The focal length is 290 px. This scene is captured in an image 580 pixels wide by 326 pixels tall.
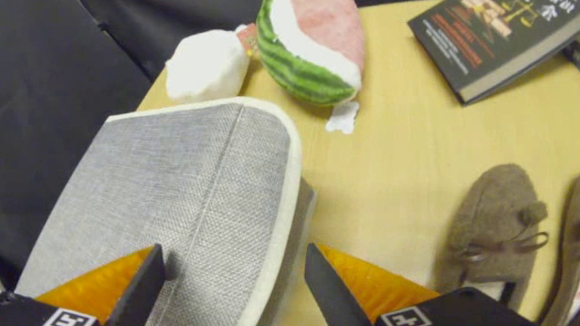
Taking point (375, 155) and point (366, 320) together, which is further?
point (375, 155)

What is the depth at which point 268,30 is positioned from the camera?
349 millimetres

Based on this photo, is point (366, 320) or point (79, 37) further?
point (79, 37)

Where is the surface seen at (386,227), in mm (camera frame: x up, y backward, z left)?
(-78, -284, -100)

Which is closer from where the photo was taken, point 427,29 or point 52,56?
point 427,29

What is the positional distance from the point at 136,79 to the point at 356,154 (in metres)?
0.871

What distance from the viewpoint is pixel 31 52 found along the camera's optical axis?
21.74 inches

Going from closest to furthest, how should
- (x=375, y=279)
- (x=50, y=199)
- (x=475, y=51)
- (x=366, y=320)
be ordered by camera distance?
(x=366, y=320)
(x=375, y=279)
(x=475, y=51)
(x=50, y=199)

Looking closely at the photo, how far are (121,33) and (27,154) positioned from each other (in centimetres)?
56.0

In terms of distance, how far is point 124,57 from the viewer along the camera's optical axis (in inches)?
32.24

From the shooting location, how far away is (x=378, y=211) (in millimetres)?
297

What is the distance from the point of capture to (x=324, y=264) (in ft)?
0.447

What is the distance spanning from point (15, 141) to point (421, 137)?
1.019 metres

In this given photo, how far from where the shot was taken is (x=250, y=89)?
0.490 meters

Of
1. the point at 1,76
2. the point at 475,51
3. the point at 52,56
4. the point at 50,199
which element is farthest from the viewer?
the point at 50,199

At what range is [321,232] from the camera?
30.8 cm

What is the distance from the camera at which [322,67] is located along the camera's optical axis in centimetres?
31.7

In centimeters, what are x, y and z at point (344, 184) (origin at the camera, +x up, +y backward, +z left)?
(-2.8, -33.1, -6.2)

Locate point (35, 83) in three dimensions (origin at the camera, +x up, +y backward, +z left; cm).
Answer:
(24.6, -60.1, 75.4)

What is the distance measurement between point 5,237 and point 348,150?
3.626 feet

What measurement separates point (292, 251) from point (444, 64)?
1.016 feet

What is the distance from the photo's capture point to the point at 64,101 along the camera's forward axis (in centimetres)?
70.2

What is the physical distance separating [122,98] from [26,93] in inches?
13.83
